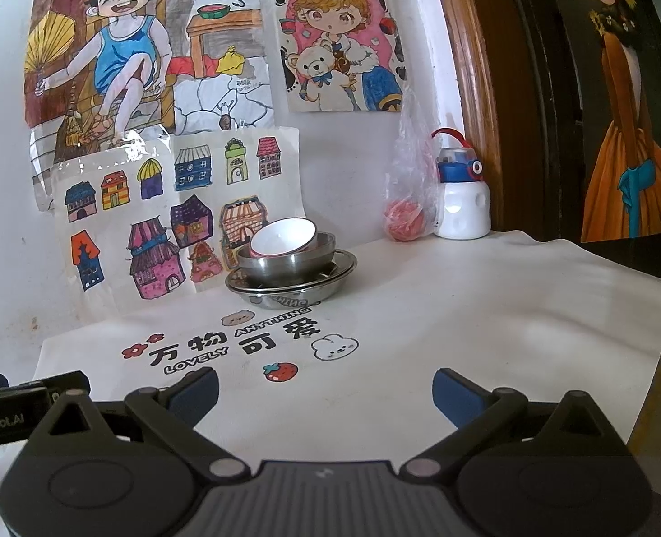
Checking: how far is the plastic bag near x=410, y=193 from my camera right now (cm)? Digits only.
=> 52.0
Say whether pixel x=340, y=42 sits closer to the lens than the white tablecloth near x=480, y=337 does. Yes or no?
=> no
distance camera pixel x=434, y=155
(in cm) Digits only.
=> 50.9
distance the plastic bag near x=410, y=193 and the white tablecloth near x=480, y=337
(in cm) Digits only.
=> 31.3
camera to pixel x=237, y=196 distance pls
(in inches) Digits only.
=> 18.5
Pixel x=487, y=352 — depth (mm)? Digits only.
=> 242
